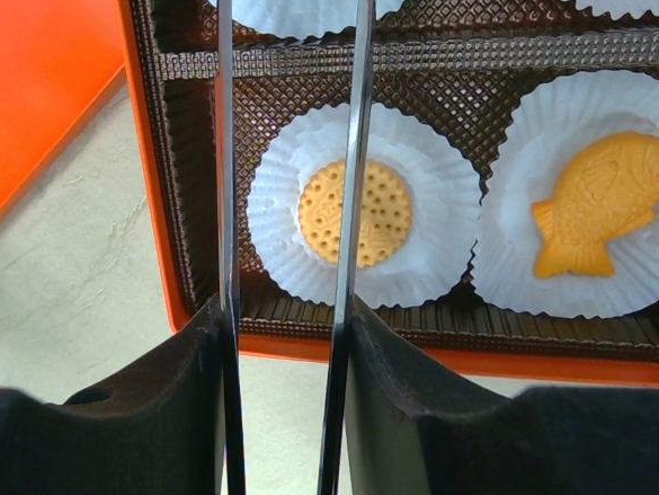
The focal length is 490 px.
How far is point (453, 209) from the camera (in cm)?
19.4
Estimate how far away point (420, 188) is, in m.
0.196
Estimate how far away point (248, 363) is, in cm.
27.1
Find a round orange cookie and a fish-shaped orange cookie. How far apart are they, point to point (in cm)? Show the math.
Round orange cookie: at (386, 203), depth: about 20.2 cm
Fish-shaped orange cookie: at (619, 175), depth: about 17.4 cm
Difference in the image plane: about 7.9 cm
Depth difference = 20.2 - 17.4 = 2.8 cm
Total distance = sqrt(difference in the image plane^2 + depth difference^2) = sqrt(7.9^2 + 2.8^2) = 8.4 cm
